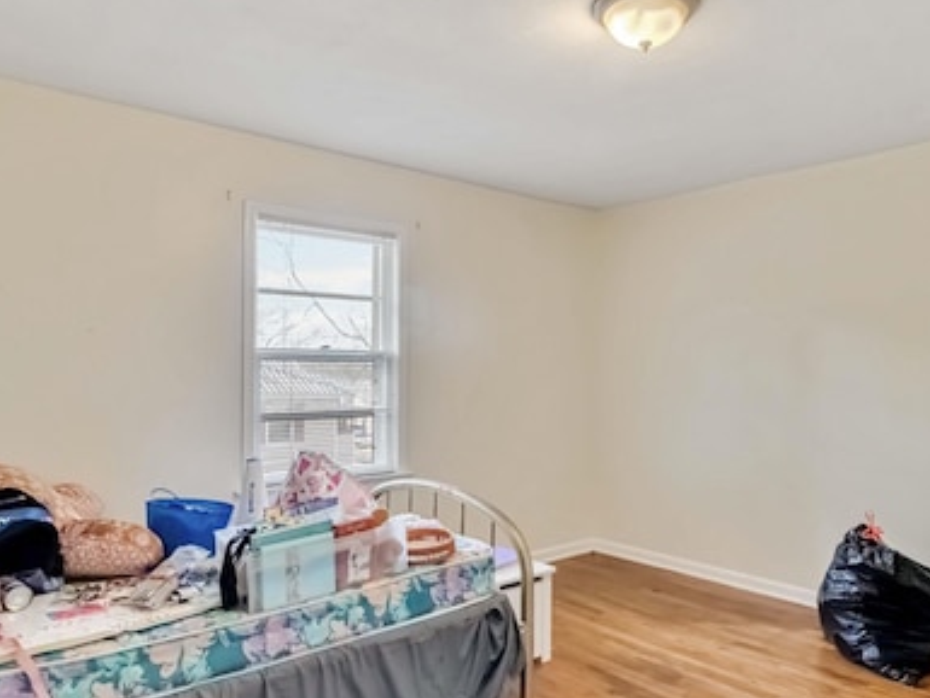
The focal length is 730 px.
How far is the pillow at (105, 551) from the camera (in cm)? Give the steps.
Edge pixels: (61, 548), (163, 548)
Physical span: about 32.8 cm
Span in pixels = 163 - 61 = 102 px
Distance from the camera = focal length * physical span / span in pixels = 730 * 32.8 / 102 = 234.7 cm
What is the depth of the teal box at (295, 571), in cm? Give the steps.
Edge pixels: (288, 525), (288, 607)
Physical span: about 25.0 cm
Span in pixels = 607 - 525 = 82 px
Distance from the camera = focal length * physical span / span in pixels = 730 * 25.0 / 82 = 222.6 cm
